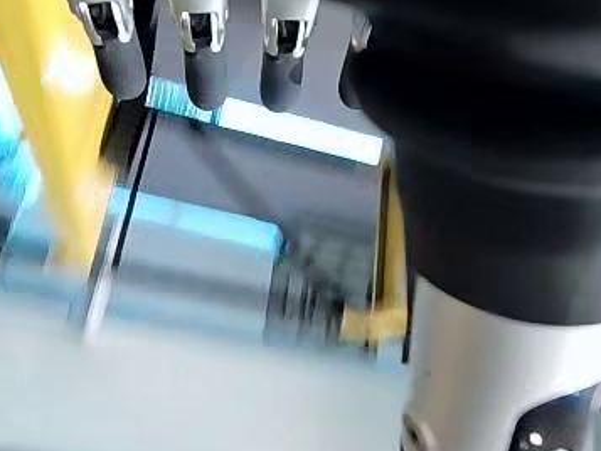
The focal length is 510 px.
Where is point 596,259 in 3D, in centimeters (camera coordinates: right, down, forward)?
(4.1, 0.5, 7.3)

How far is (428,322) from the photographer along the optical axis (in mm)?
106

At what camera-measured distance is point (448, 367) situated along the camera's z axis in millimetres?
111

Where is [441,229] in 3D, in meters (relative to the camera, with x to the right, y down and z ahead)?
(0.022, 0.001, 0.083)

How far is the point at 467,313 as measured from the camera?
9.2 cm

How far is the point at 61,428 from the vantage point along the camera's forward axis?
192.7 centimetres

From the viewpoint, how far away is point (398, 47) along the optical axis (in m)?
0.07

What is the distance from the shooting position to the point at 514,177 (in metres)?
0.07

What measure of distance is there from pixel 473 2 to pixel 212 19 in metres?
0.10

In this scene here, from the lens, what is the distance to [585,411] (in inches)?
4.44

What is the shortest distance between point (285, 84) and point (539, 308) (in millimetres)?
100

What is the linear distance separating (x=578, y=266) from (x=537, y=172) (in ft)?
0.06

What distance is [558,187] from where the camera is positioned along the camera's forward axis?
6.6 cm

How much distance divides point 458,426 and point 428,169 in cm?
7.4

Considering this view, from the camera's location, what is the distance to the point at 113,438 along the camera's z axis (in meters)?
1.98

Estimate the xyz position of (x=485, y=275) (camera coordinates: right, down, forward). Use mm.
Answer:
(29, 8, 82)
